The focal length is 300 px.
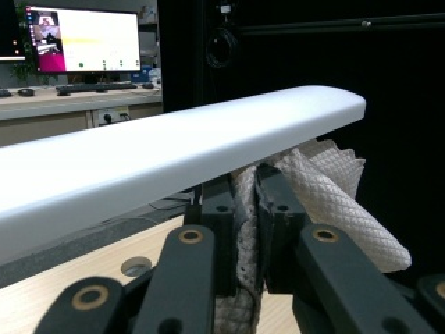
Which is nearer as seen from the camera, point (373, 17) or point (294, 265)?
point (294, 265)

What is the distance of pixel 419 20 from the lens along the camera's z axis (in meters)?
0.878

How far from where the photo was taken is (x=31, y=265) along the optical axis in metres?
1.432

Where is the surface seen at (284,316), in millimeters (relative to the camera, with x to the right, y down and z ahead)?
(83, 202, 407)

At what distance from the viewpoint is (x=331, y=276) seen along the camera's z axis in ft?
0.189

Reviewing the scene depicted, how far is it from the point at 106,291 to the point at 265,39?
1346mm

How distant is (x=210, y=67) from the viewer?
1.459 metres

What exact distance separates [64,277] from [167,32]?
121.5cm

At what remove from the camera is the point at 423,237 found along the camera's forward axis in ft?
3.467

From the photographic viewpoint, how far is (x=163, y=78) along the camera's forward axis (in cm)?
146.5

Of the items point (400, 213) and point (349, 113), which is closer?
point (349, 113)

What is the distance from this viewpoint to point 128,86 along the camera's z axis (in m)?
1.796

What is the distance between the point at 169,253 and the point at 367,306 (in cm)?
3.8

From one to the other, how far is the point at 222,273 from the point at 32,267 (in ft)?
5.502

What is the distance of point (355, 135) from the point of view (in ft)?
3.671

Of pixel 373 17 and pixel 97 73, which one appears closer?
pixel 373 17

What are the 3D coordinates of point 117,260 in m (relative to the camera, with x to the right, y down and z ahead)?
(-0.178, 0.159, 0.504)

